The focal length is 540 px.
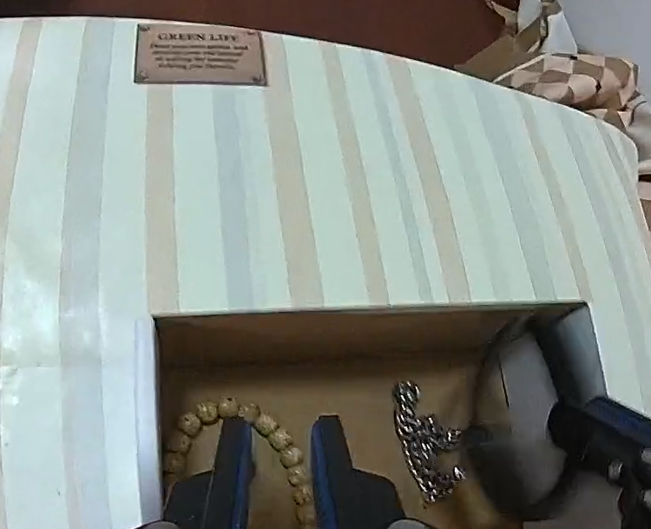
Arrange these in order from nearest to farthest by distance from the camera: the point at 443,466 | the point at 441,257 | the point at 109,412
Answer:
the point at 109,412
the point at 443,466
the point at 441,257

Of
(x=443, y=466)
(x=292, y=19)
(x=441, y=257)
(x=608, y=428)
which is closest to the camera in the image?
(x=608, y=428)

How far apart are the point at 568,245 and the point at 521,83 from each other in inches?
19.22

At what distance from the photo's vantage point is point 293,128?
0.921 ft

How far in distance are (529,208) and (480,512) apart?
0.180 metres

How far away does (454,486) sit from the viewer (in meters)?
0.229

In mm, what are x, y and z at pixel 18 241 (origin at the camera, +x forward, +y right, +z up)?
(213, -139, 12)

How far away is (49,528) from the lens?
173mm

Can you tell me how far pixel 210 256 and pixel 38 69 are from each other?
5.86 inches

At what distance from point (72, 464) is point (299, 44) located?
0.262 m

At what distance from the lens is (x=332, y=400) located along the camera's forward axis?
227 mm

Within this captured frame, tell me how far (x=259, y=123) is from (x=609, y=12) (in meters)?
0.952

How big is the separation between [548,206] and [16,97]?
31.9cm

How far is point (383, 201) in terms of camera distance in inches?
11.00

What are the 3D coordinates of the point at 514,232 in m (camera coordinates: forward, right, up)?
(0.300, 0.111, 0.020)

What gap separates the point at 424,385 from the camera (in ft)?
0.796

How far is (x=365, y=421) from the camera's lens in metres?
0.228

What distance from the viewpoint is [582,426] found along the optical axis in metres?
0.176

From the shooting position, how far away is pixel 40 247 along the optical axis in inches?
8.50

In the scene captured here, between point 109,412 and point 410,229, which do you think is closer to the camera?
point 109,412

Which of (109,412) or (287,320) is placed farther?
(109,412)

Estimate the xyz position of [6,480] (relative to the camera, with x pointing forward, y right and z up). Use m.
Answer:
(0.174, -0.128, -0.087)

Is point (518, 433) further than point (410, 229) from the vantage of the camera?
No
